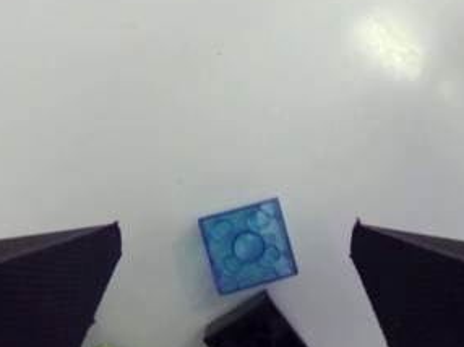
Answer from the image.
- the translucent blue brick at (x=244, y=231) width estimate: 3.1 centimeters
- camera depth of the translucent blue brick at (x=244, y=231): 13.8 centimeters
